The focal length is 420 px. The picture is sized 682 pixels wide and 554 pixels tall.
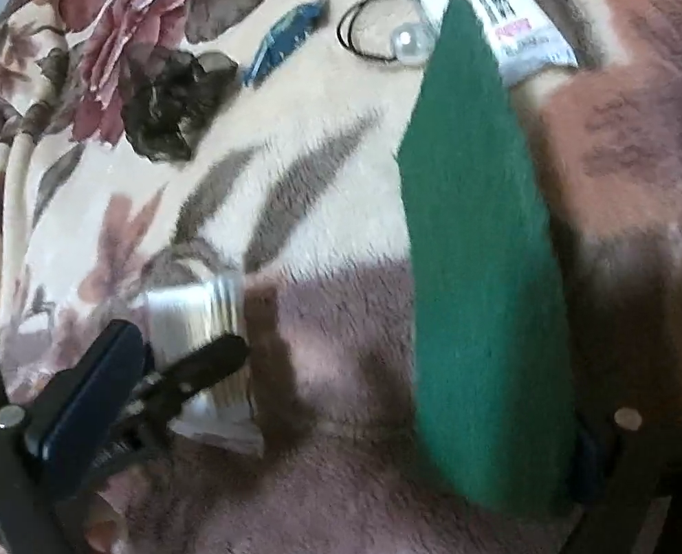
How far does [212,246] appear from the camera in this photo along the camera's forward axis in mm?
254

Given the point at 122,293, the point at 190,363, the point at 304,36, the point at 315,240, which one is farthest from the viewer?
the point at 122,293

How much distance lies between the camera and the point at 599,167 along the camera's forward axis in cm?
13.5

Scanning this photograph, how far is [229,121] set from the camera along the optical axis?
27.8 cm

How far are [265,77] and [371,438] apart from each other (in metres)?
0.235

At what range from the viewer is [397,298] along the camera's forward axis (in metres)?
0.186

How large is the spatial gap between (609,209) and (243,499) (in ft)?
0.711

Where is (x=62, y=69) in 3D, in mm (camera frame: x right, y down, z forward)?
(-656, -467, 745)

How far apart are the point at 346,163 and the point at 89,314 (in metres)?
0.305

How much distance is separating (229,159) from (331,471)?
191 millimetres

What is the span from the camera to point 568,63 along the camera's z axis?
0.143 metres

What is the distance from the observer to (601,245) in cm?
13.2

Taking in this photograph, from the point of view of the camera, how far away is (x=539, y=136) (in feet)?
0.501

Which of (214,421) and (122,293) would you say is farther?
(122,293)

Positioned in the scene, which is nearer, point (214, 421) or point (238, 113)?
point (214, 421)

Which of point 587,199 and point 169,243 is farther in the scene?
point 169,243

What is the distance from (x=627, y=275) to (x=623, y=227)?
1.7 centimetres

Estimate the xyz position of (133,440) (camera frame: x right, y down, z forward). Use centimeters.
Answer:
(-7.3, 6.2, 13.3)

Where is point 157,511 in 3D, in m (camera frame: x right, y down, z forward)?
(-0.120, 0.168, 0.240)

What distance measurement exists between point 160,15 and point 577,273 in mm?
649

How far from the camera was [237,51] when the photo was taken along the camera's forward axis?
32.1cm

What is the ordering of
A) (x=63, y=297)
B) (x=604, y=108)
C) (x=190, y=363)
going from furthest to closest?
1. (x=63, y=297)
2. (x=190, y=363)
3. (x=604, y=108)

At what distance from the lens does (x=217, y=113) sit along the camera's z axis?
0.300 meters
